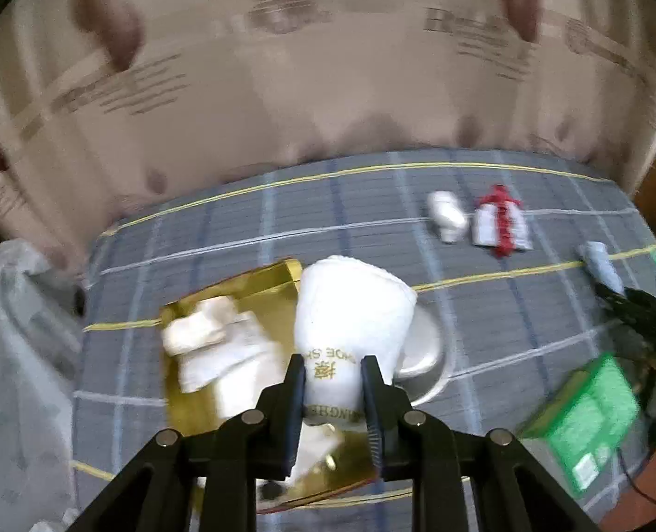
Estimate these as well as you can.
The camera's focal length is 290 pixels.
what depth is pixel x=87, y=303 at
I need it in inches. 14.4
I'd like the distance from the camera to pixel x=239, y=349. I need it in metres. 0.263
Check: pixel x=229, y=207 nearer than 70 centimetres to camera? Yes.
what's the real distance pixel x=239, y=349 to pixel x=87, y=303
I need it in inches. 13.9
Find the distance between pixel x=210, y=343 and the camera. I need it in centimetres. 25.0
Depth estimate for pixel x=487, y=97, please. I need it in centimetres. 36.7
